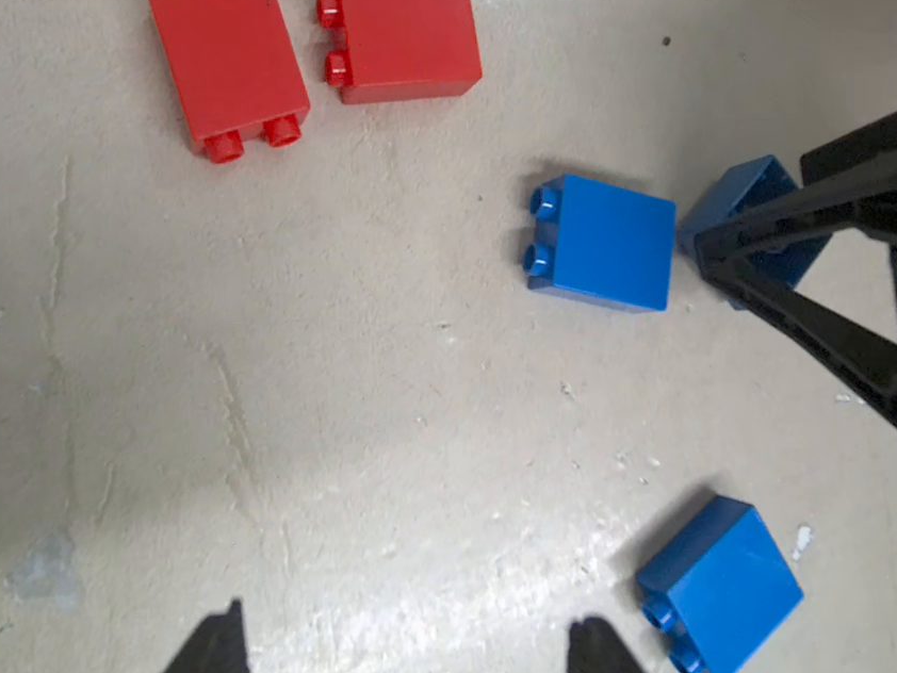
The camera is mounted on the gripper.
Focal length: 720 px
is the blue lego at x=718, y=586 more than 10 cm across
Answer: no
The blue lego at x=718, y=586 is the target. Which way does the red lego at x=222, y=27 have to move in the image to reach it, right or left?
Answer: right
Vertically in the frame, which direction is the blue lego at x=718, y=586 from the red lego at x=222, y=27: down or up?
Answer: down
